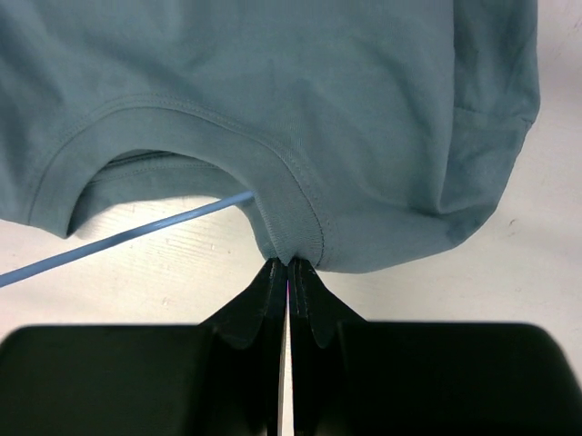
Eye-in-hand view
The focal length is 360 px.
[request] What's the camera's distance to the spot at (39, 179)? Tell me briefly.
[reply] In this image, the depth of the spot at (39, 179) is roughly 21.0 cm.
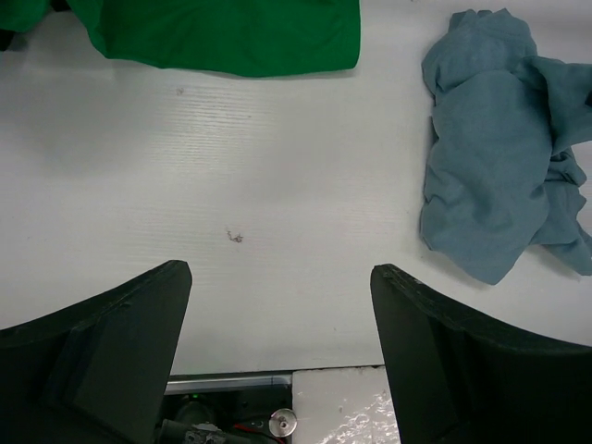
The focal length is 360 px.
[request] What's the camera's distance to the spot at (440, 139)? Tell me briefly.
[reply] In this image, the depth of the spot at (440, 139) is roughly 39.0 cm.
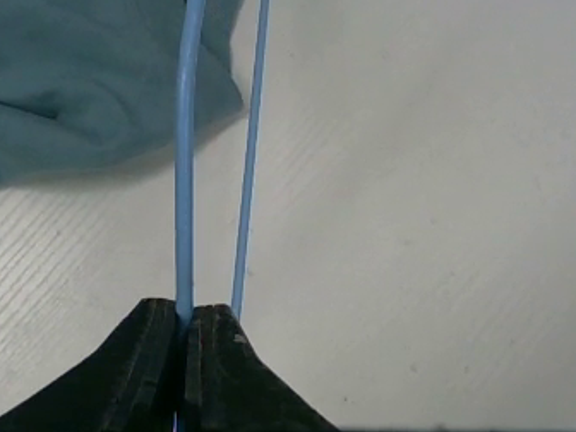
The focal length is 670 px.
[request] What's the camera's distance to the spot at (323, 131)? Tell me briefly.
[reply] In this image, the depth of the spot at (323, 131) is roughly 33.5 cm.
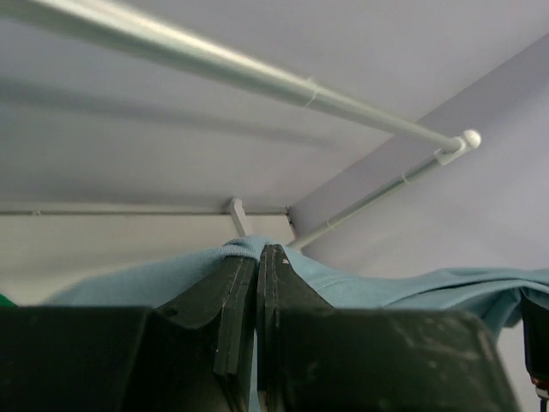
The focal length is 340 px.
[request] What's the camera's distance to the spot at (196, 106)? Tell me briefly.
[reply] In this image, the depth of the spot at (196, 106) is roughly 51.6 cm.
